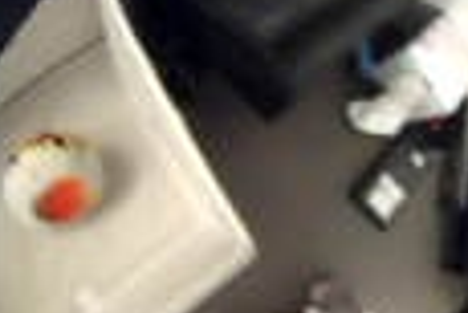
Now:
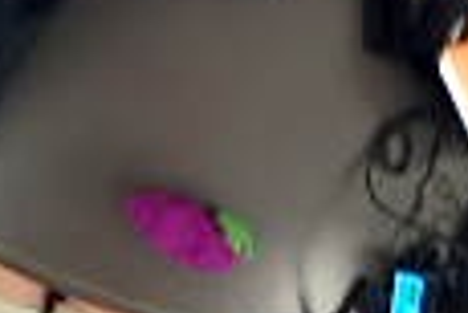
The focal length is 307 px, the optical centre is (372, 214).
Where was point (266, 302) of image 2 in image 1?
out of view
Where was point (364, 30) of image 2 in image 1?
[441, 254]
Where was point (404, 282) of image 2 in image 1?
out of view
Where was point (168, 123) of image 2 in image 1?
out of view
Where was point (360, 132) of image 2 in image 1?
out of view
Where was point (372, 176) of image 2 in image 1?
out of view
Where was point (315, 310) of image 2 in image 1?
out of view
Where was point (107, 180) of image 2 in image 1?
out of view
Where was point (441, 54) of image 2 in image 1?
out of view
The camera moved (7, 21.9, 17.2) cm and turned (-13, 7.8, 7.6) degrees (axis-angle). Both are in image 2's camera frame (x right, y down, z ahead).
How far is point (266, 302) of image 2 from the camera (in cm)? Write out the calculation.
Same point in image 1: out of view, so can't triangulate
Depth by eye ≈ 40.1 cm
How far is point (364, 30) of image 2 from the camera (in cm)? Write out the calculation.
Same point in image 1: (441, 254)
Lens distortion: too large to triangulate
Depth by eye ≈ 45.6 cm
